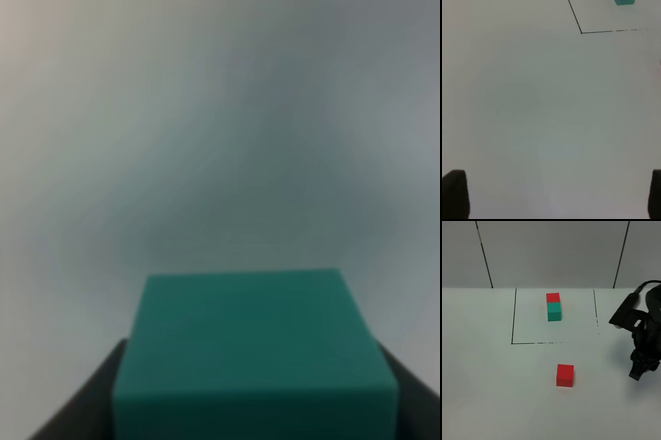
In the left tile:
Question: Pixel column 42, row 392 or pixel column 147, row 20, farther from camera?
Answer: Pixel column 42, row 392

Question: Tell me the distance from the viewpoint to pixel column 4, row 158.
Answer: 19.1 cm

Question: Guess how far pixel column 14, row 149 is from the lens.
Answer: 19.0 cm

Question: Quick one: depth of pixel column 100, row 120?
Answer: 19.0 cm

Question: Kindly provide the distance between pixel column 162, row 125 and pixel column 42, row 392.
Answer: 14.5 cm

